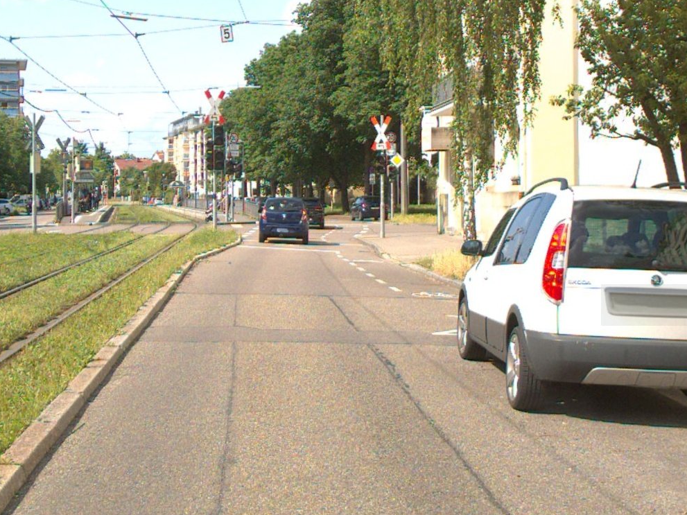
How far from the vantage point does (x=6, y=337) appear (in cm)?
1175

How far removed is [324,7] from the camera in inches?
2891

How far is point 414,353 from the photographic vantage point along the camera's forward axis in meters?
11.2

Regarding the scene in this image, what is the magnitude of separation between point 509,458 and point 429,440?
589 millimetres

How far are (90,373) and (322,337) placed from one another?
3660 millimetres

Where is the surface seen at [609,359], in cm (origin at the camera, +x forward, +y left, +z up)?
(783, -181, -66)

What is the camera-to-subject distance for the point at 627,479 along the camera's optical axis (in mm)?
6425

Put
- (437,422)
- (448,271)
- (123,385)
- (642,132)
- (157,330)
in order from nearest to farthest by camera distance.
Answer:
(437,422) → (123,385) → (157,330) → (448,271) → (642,132)

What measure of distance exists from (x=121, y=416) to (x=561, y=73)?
992 inches

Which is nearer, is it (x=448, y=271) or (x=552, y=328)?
(x=552, y=328)

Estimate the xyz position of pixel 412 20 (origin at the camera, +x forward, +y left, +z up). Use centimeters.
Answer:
(2203, -137, 446)

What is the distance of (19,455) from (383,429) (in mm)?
2471

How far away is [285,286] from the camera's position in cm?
1934

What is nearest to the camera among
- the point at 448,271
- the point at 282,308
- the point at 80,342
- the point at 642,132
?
the point at 80,342

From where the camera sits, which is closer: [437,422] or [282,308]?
[437,422]

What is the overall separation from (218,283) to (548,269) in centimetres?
1187

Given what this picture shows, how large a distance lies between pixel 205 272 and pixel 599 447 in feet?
52.4

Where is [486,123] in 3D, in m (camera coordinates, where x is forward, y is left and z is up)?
(22.26, -2.82, 2.52)

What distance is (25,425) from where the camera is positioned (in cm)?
708

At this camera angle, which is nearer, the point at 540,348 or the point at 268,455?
the point at 268,455

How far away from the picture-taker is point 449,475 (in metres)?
6.34

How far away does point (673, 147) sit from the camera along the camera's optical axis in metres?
25.4

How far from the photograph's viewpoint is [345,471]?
6.45m
